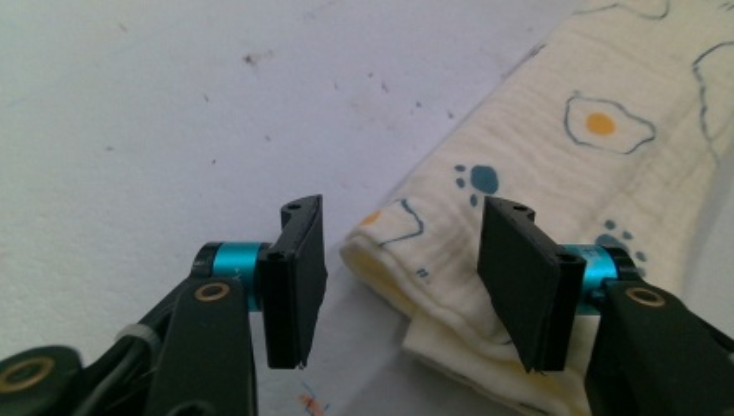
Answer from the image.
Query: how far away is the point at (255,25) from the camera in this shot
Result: 17.1 cm
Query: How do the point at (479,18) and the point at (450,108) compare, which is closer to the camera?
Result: The point at (450,108)
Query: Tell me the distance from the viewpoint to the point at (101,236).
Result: 11.6 cm
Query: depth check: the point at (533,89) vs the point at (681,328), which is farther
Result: The point at (533,89)
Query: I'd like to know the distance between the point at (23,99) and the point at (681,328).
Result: 20.2 cm
